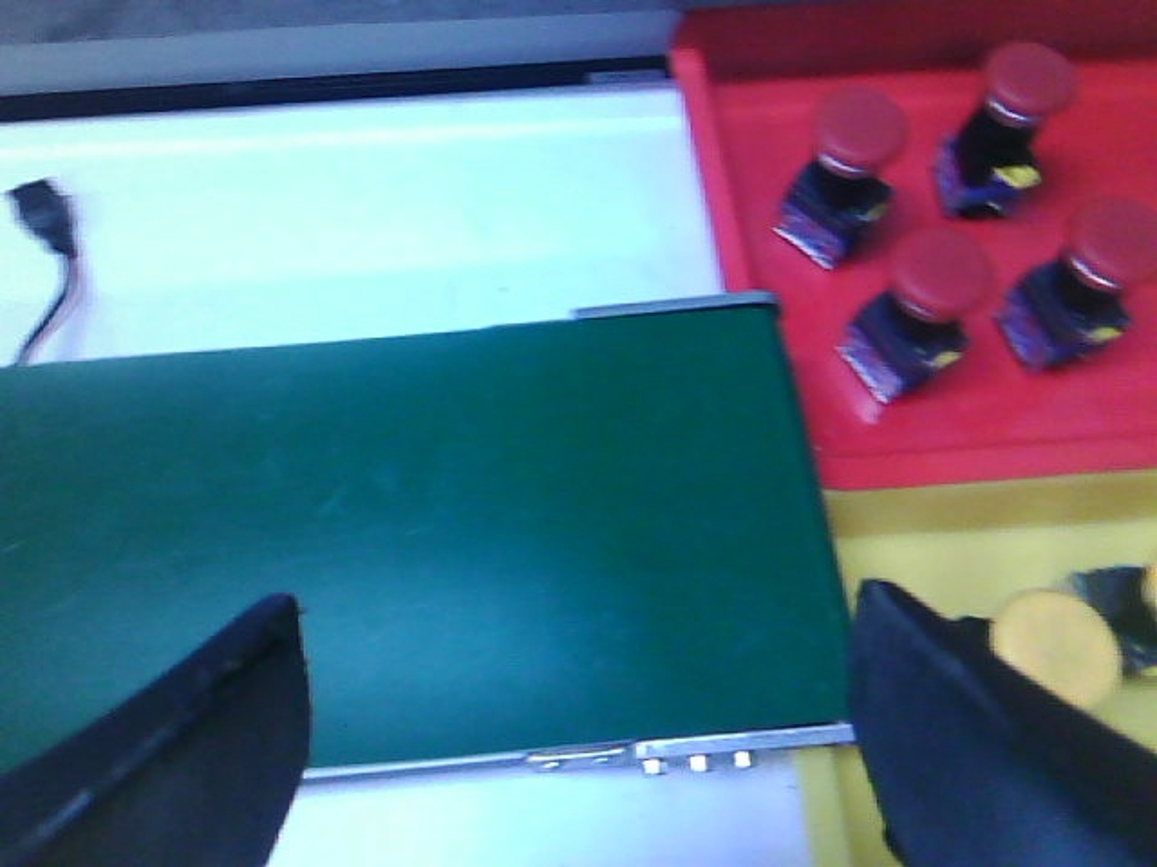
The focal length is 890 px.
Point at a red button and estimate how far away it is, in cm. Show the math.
Location: (942, 271)
Edge pixels: (893, 275), (993, 275)
Size in the image = 993 - 893 = 100 px
Physical size ≈ 3.6 cm
Depth = focal length × physical size / size in the image = 890 × 3.6 / 100 = 32.0 cm
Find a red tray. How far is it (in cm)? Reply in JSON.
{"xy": [752, 67], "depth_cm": 45.5}
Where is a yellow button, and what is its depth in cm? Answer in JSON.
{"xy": [1045, 633], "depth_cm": 27.9}
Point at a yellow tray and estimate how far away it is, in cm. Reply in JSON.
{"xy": [966, 546], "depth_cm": 36.8}
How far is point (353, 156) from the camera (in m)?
0.448
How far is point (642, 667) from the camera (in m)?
0.283
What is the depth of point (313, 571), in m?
0.295
